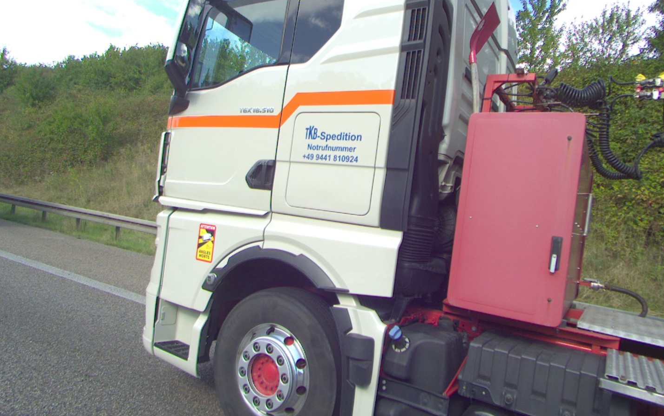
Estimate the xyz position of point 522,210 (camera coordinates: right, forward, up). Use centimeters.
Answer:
(101, 241, -1)

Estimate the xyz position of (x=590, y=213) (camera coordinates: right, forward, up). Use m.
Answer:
(1.28, 2.27, -0.03)

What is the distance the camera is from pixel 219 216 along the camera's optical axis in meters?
3.22

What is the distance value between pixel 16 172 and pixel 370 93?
26.9 meters

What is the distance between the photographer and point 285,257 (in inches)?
111

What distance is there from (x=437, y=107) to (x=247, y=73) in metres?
1.42

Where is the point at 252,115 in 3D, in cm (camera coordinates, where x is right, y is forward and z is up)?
(-53, 308, 59)

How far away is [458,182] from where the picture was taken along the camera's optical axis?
2948 millimetres

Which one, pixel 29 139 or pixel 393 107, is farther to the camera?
pixel 29 139

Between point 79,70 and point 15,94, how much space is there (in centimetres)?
614

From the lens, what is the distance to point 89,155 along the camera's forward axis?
24700 millimetres

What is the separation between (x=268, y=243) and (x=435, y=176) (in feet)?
3.64

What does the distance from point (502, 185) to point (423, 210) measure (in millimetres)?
468

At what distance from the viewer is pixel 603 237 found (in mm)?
2359

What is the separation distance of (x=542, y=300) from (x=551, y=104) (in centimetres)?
140

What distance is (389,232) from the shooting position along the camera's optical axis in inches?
99.8

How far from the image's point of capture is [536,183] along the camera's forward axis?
2.41 m

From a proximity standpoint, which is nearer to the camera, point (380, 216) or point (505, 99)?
point (380, 216)

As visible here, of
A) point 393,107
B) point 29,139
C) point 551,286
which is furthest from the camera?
point 29,139

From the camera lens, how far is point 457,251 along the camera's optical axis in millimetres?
3067

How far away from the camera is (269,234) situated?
288cm

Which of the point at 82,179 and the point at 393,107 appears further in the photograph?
the point at 82,179

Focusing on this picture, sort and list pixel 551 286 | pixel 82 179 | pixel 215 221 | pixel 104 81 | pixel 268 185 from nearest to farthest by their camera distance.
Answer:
pixel 551 286 → pixel 268 185 → pixel 215 221 → pixel 82 179 → pixel 104 81
